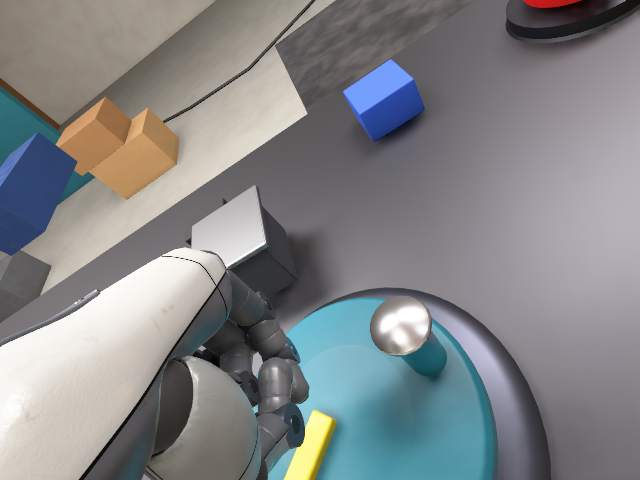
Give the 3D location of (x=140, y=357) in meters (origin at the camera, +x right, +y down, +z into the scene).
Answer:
(-0.040, 0.026, 0.081)

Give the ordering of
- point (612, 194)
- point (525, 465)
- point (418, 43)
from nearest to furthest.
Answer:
point (525, 465) < point (612, 194) < point (418, 43)

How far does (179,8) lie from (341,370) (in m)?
7.603

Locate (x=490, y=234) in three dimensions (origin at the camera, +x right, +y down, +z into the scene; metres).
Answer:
(0.119, -0.004, 0.257)

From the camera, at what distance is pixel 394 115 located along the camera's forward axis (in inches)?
14.38

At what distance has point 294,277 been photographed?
12.60 inches

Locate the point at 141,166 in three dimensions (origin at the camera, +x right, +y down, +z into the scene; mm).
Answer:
(-1410, -581, 2901)

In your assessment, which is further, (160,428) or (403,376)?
(403,376)

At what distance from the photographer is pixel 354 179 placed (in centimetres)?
36.4

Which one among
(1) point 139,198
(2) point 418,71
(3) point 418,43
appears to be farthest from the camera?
(1) point 139,198

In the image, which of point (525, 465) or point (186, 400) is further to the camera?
point (525, 465)

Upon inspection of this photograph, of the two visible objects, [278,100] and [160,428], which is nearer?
[160,428]

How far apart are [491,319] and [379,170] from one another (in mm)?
179

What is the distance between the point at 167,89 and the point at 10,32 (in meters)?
3.764

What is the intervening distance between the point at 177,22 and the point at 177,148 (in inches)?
179.58

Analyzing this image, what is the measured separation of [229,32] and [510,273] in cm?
518.2

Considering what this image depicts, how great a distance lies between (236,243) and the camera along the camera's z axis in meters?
0.295

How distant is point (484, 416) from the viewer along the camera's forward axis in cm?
16.9

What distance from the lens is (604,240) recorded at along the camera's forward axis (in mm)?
218

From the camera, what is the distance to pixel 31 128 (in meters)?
3.438

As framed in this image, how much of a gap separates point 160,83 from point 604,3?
17.830 ft

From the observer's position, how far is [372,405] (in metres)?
0.193

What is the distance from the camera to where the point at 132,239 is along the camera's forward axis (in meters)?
0.539
